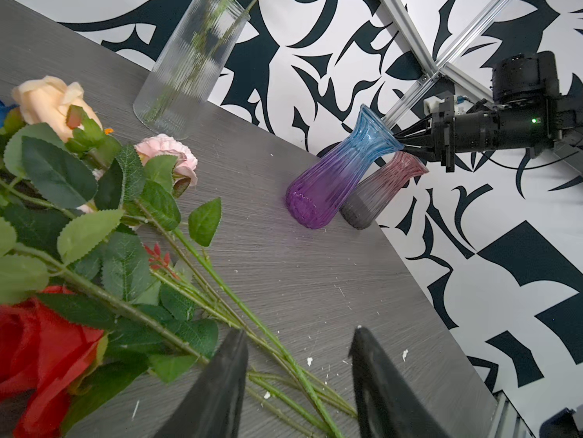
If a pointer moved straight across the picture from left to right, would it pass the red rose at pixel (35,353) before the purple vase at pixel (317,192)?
yes
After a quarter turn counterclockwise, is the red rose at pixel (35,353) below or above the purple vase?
below
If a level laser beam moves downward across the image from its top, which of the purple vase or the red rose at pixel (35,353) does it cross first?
the purple vase
